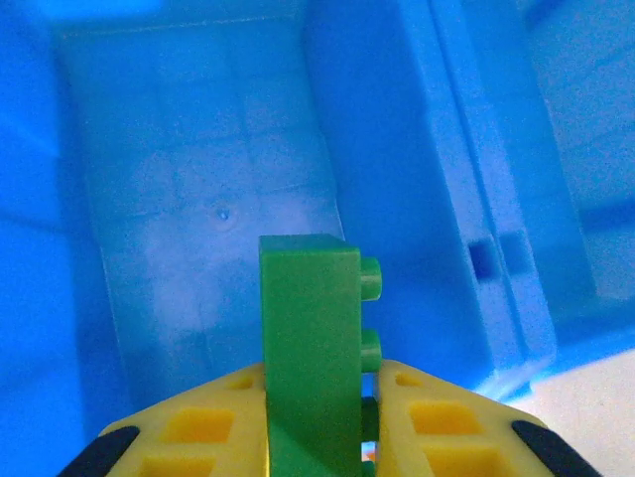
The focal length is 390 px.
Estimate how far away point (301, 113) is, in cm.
22.0
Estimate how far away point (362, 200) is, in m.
0.183
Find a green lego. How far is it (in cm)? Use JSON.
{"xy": [313, 329], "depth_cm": 7.7}
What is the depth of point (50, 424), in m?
0.122
